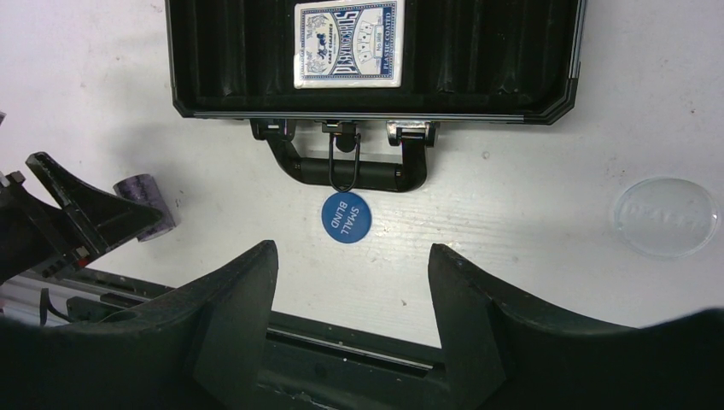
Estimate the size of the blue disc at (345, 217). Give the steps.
Actual size: about 4.9 cm
Opposite edges: (327, 199), (365, 236)
Apparent size = sqrt((365 - 327)^2 + (236 - 199)^2) = 53 px
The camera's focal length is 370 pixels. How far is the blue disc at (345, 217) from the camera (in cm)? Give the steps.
Distance = focal length * actual size / apparent size = 370 * 4.9 / 53 = 34.2 cm
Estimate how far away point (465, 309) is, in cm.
9.8
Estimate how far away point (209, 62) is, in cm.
33.6
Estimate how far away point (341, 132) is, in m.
0.28
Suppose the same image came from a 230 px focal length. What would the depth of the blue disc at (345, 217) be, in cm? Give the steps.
Distance = focal length * actual size / apparent size = 230 * 4.9 / 53 = 21.3 cm
